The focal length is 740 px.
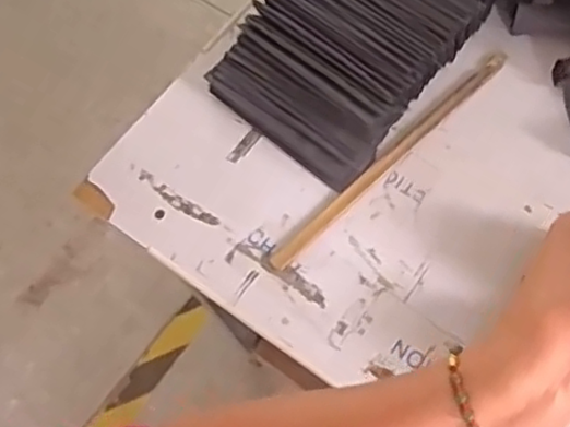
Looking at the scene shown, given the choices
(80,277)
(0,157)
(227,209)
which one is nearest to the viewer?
(227,209)

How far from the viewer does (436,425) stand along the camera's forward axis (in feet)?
1.106

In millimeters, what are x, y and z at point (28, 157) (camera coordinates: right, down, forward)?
(-525, -121, 1621)

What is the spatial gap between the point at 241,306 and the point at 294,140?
142mm

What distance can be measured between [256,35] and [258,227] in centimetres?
16.4

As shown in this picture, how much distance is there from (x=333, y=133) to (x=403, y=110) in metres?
0.065

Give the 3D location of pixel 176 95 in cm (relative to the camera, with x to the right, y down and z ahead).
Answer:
(-9.2, -10.3, 65.1)

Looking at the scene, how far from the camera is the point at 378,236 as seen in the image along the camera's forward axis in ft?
1.927

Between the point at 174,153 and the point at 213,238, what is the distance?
8.7 centimetres

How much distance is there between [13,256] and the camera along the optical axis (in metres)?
1.493

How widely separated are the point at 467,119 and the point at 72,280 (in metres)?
1.029

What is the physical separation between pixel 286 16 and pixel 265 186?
145 millimetres

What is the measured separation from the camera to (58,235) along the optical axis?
1.483m

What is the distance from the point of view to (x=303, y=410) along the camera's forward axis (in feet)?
1.219

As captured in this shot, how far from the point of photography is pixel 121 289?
4.767ft

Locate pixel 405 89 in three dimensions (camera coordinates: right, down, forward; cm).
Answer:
(9.8, -10.2, 58.7)

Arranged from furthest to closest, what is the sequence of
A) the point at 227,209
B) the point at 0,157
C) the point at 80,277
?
the point at 0,157 → the point at 80,277 → the point at 227,209

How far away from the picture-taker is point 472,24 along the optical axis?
0.624m

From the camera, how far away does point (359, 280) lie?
0.576 meters

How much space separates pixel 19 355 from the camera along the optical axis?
4.461 ft

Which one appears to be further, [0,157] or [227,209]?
[0,157]

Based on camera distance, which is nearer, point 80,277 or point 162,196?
point 162,196

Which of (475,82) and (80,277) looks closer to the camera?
(475,82)
